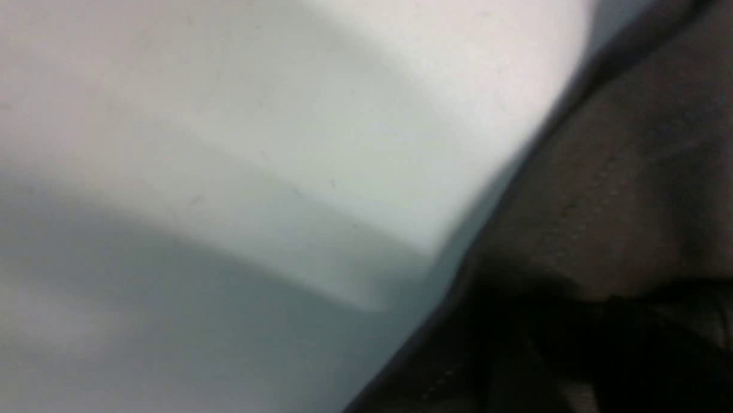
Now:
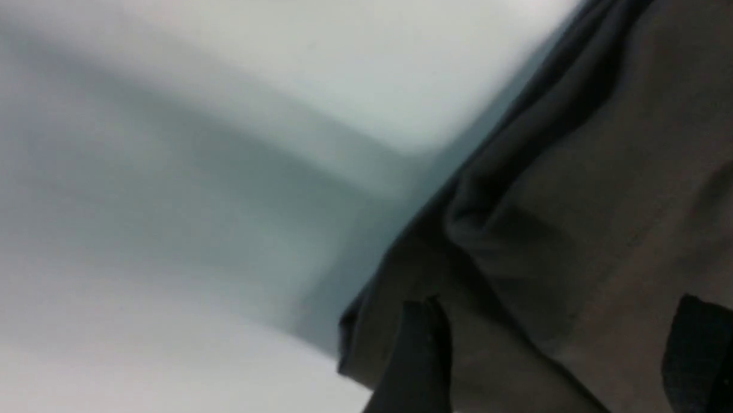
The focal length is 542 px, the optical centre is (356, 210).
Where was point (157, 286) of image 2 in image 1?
out of view
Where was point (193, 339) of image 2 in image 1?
out of view
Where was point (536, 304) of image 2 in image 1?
out of view
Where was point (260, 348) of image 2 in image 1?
out of view
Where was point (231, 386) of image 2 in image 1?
out of view
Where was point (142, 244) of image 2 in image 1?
out of view
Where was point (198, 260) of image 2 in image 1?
out of view
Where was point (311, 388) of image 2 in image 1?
out of view
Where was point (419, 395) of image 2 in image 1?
on the gripper
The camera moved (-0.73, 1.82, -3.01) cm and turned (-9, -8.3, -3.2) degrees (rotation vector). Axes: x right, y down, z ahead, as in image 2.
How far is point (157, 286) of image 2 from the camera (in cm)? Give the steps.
Match in image 1: out of view, so can't triangulate
Depth ≈ 13.7 cm
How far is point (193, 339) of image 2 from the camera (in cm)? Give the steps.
Match in image 1: out of view, so can't triangulate
Depth ≈ 14.6 cm
